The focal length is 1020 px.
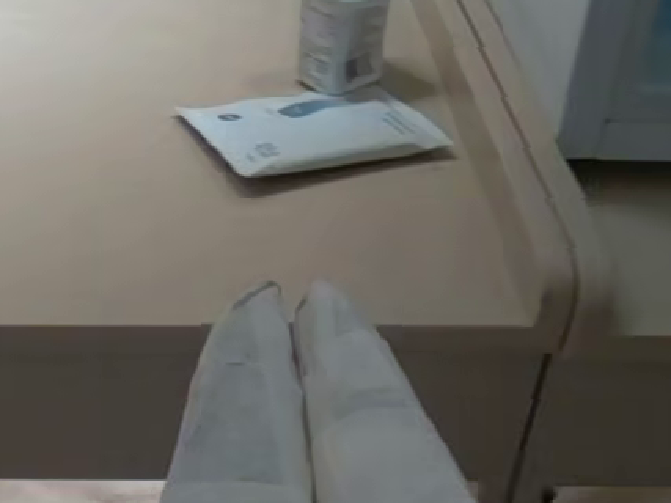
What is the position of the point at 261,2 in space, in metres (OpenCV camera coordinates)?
(-0.054, -0.170, 0.734)

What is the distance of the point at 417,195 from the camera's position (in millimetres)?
524

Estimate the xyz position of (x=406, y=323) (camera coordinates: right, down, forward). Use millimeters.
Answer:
(28, 31, 437)

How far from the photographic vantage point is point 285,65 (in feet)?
2.127

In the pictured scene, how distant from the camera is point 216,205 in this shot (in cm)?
50.8

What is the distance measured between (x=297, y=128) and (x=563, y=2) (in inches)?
5.66

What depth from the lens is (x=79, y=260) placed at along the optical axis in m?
0.460

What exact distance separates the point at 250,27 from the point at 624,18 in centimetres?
27.3

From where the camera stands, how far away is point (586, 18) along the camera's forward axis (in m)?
0.498

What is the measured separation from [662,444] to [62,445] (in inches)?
10.93

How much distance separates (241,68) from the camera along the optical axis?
25.26 inches

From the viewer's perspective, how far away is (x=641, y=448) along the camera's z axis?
19.30 inches

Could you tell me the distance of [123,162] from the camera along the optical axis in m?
0.537

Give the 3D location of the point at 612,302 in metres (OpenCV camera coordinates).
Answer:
(0.112, 0.023, 0.442)

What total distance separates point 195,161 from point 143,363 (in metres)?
0.144

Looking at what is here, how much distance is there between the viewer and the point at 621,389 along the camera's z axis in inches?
18.42
